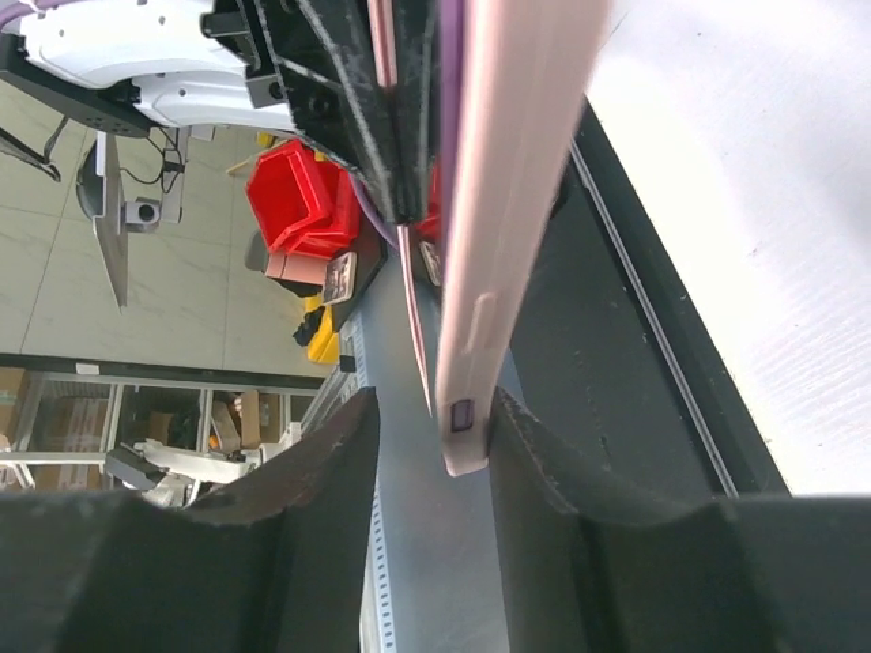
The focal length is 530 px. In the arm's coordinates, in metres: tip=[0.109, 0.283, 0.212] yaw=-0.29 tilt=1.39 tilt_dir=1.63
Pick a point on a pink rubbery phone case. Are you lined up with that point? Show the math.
Pink rubbery phone case: pixel (531, 51)
Going straight down, the gripper lands at: (828, 431)
Gap right in the picture: about 0.099 m, ignoring height (the point only appears left of the landing spot because of the viewpoint)
Gap up in the picture: about 0.016 m
Picture right, in the arm's axes = (cos(yaw), sin(yaw)) = (cos(-0.29), sin(-0.29)) = (0.958, -0.286)
Picture up, in the arm's axes = (-sin(yaw), cos(yaw)) = (0.286, 0.958)
Move = gap right * picture right + gap up * picture up = 0.099 * (0.958, -0.286) + 0.016 * (0.286, 0.958) = (0.099, -0.013) m
Target = tip + move = (0.109, 0.283) + (0.099, -0.013) = (0.208, 0.270) m
Distance to move = sqrt(0.099^2 + (-0.013)^2) = 0.100 m
Lined up (within 0.02 m)? 0.100 >= 0.02, so no
